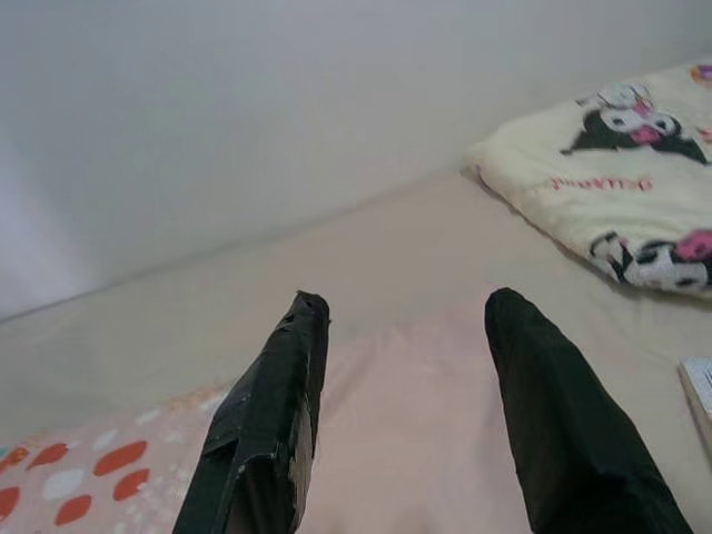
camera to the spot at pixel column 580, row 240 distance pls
24.6 inches.
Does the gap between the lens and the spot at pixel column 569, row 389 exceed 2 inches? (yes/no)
Yes.
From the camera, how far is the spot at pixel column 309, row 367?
3.1 inches.
